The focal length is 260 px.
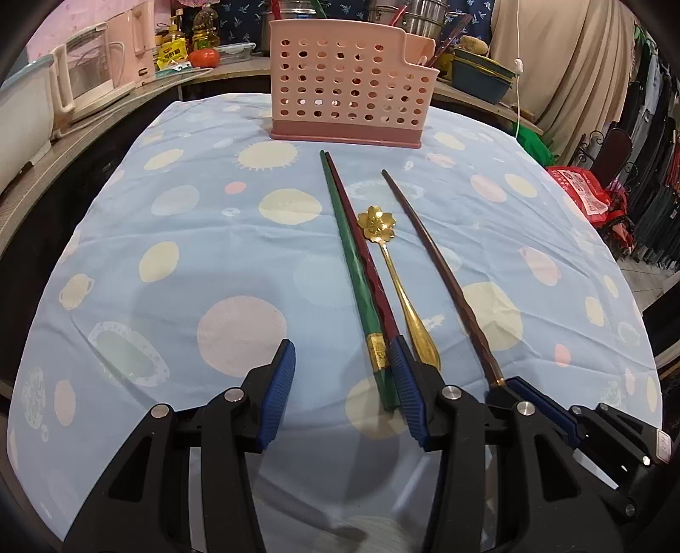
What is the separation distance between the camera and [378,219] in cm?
17.7

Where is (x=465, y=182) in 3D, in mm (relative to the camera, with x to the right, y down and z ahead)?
(135, -101, 247)

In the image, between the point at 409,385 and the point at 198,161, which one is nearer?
the point at 409,385

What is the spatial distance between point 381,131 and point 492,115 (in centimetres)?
69.0

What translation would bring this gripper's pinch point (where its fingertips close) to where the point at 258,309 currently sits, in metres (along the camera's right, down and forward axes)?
(-0.045, -0.017, 0.008)

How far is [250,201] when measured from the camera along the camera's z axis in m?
0.19

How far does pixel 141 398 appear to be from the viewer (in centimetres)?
9.6

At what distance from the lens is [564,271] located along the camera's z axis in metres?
0.18

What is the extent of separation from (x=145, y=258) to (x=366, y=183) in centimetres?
19.2

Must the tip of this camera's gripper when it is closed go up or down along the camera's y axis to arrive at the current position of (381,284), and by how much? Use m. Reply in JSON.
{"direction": "up", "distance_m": 0.030}

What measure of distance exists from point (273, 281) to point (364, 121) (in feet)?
0.71

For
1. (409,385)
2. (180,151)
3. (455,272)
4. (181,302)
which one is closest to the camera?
(409,385)

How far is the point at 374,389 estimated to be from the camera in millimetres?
118

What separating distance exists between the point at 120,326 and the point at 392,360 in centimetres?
16.0

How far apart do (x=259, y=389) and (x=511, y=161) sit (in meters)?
0.45

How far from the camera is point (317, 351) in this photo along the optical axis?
0.418ft

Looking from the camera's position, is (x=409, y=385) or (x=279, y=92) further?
(x=279, y=92)

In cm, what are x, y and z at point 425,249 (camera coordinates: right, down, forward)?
(6.0, -1.9, 17.9)

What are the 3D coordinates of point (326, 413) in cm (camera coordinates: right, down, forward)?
(-0.7, 6.3, 10.9)

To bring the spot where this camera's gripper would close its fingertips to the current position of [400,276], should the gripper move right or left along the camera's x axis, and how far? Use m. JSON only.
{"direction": "right", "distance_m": 0.038}

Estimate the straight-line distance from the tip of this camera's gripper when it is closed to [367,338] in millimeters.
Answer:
14

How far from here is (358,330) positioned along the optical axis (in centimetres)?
13.7

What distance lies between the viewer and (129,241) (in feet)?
0.51

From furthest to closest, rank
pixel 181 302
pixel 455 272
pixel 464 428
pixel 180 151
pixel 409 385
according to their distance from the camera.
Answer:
1. pixel 180 151
2. pixel 455 272
3. pixel 181 302
4. pixel 409 385
5. pixel 464 428

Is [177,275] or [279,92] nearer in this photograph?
[177,275]

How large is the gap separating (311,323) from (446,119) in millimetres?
465

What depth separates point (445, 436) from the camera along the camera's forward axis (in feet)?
0.20
